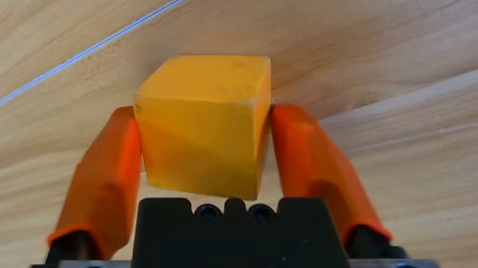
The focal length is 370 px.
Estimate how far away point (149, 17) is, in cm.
14.6
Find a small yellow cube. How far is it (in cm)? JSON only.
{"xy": [206, 122], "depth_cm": 11.6}
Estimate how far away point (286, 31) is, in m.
0.132
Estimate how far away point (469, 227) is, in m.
0.146
